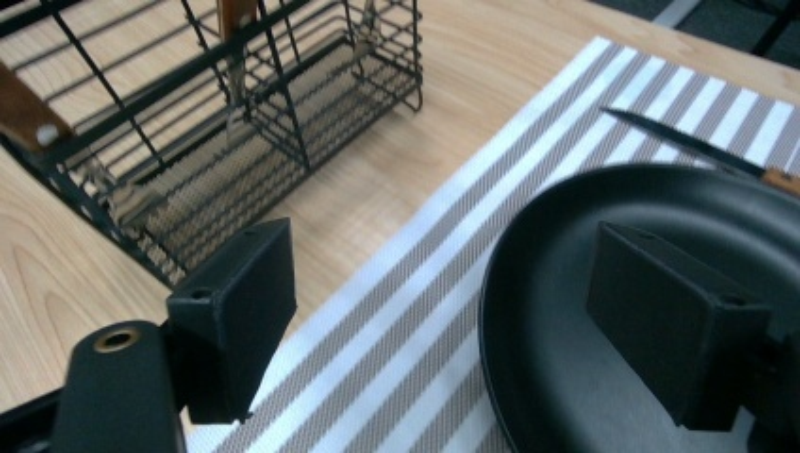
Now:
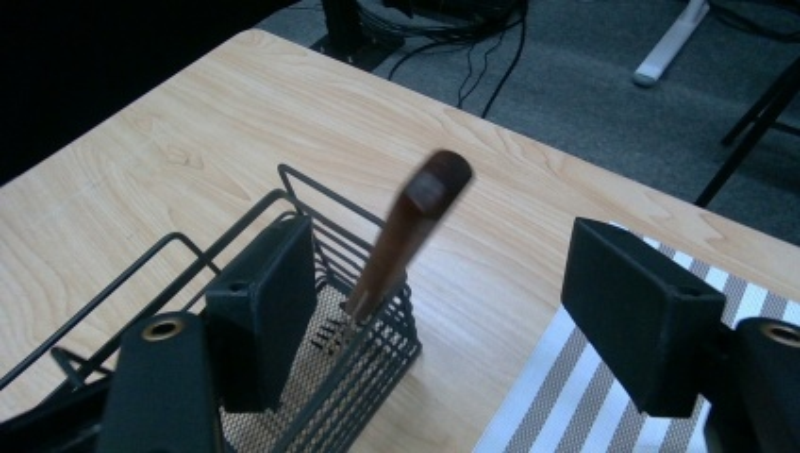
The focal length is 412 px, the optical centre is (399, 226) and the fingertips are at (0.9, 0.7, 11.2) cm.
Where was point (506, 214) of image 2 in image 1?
[505, 29]
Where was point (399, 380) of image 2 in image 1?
[383, 115]
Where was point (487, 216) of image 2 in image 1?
[486, 29]
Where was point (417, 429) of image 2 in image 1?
[414, 156]
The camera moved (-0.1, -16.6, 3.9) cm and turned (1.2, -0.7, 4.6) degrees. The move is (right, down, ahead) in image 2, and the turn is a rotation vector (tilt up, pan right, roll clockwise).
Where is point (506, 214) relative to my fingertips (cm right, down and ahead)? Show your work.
In image 1: (505, 29)
Lens distortion: small
With the camera's turn undone = (505, 29) rotated by (-1.2, 0.7, -4.6) degrees = (494, 31)
Shift in y = 31 - 214 = -183 px
Pixels from centre = 31 - 226 = -195 px
Depth = (focal length * move down - pixels from centre * move ahead) / shift = (412 * (-16.6) - (-195) * 3.9) / (-183) = (-6839.2 - (-760.5)) / (-183) = -6078.7 / (-183) = 33.2 cm
Right of the camera = (x - centre x) * depth / focal length = (506 - 399) * 33.2 / 412 = 8.6 cm
Down from the camera = (y - centre y) * depth / focal length = (214 - 226) * 33.2 / 412 = -1.0 cm
From the fingertips = (right, down, depth) - fingertips = (8.6, -1.0, 33.2) - (0.9, 0.7, 11.2) = (7.7, -1.7, 22.0) cm
Is that point where the fingertips would close? no
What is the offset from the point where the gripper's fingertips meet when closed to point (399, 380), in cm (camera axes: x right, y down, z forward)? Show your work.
In image 1: (383, 115)
Lens distortion: small
With the camera's turn undone = (383, 115) rotated by (-1.2, 0.7, -4.6) degrees = (380, 126)
Shift in y = 126 - 380 = -254 px
Pixels from centre = 126 - 226 = -100 px
Depth = (focal length * move down - pixels from centre * move ahead) / shift = (412 * (-16.6) - (-100) * 3.9) / (-254) = (-6839.2 - (-390)) / (-254) = -6449.2 / (-254) = 25.4 cm
Right of the camera = (x - centre x) * depth / focal length = (399 - 399) * 25.4 / 412 = 0.0 cm
Down from the camera = (y - centre y) * depth / focal length = (380 - 226) * 25.4 / 412 = 9.5 cm
From the fingertips = (right, down, depth) - fingertips = (0.0, 9.5, 25.4) - (0.9, 0.7, 11.2) = (-0.9, 8.8, 14.2) cm
Is that point where the fingertips would close? no
